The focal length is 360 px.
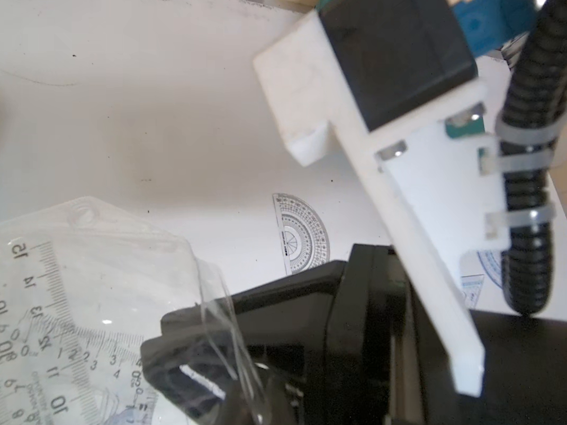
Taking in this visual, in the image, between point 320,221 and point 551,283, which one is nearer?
point 551,283

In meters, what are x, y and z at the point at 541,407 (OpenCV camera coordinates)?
(0.063, 0.044, 0.094)

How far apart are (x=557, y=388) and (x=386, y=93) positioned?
0.269ft

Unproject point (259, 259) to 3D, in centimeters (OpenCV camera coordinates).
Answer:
(-2.5, 4.2, 34.4)

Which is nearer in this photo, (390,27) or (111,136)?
(390,27)

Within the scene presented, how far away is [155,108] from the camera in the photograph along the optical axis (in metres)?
0.34

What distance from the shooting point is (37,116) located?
29.1cm

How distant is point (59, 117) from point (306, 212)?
25.3 cm

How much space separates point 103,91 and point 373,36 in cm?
31.5

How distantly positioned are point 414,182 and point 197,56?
348mm

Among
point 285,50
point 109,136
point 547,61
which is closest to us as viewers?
point 547,61

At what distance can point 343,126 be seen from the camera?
9.2 cm

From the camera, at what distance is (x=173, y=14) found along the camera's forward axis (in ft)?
1.26

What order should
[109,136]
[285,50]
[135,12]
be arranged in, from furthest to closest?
1. [135,12]
2. [109,136]
3. [285,50]

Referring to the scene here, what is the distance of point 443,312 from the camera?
0.09 m

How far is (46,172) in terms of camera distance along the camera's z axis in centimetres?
28.2

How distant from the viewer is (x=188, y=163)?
340 millimetres

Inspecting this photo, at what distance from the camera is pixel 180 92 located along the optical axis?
0.36m

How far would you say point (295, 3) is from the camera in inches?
19.18

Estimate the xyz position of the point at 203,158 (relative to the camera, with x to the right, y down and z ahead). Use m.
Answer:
(-0.082, -0.051, 0.349)

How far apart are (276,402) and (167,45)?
1.233ft

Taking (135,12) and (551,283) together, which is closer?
(551,283)

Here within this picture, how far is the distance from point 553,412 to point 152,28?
41.5 centimetres
